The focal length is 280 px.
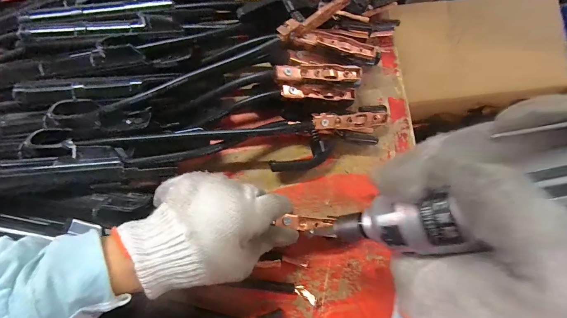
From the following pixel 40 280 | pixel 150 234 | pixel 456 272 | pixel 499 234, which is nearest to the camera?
pixel 499 234

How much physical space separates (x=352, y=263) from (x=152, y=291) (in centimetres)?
19.0

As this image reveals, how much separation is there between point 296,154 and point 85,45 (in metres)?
0.238

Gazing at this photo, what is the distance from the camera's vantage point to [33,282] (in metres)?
0.163

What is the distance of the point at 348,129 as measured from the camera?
29.8 cm

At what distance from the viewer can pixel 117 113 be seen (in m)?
0.269

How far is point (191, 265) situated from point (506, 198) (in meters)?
0.185

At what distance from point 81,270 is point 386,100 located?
33.5 centimetres

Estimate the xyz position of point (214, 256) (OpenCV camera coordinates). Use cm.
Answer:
(-4.9, 7.0, 19.6)

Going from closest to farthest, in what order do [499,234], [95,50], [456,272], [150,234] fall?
1. [499,234]
2. [456,272]
3. [150,234]
4. [95,50]

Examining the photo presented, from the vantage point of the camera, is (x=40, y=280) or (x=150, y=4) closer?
(x=40, y=280)

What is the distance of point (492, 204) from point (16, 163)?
12.85 inches

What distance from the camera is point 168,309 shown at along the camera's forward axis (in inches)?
10.23

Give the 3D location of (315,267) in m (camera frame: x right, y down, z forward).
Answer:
(0.033, 0.114, 0.288)

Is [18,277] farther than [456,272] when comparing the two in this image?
Yes

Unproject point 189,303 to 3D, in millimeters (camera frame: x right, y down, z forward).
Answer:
(-91, 139, 266)

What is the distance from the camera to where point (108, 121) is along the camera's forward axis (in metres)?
0.267

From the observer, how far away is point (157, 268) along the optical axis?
7.47 inches

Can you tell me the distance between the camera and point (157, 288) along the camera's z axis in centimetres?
19.3

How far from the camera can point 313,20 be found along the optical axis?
0.279m

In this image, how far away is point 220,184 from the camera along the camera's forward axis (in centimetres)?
21.2

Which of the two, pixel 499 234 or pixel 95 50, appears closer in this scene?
pixel 499 234

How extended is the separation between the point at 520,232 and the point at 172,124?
0.288 meters
